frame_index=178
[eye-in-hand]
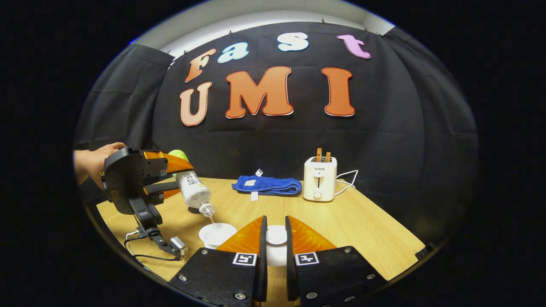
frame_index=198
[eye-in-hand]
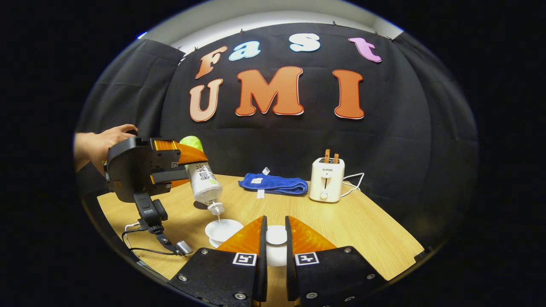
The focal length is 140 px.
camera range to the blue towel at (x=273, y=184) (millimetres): 587
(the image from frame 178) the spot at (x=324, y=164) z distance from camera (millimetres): 428
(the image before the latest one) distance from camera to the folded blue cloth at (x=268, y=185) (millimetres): 577
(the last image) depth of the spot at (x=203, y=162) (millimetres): 261
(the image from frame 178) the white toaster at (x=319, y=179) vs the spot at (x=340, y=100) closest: white toaster at (x=319, y=179)
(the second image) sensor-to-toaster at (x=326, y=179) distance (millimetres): 428
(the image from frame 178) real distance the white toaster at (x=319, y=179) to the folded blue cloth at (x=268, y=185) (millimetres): 239
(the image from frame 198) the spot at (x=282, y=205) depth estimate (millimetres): 444
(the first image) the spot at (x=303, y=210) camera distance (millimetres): 401
